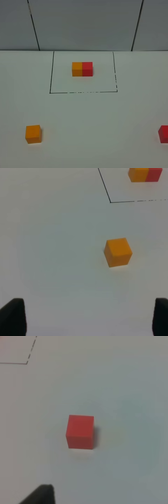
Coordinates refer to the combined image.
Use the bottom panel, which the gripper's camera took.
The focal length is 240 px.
1. Could a parallel gripper set to 30 mm close around the red cube at x=80, y=432? Reply YES or NO.
NO
2. Report the depth value at the red cube at x=80, y=432. In millimeters, please.
The distance from the camera to the red cube at x=80, y=432 comes out to 376 mm.
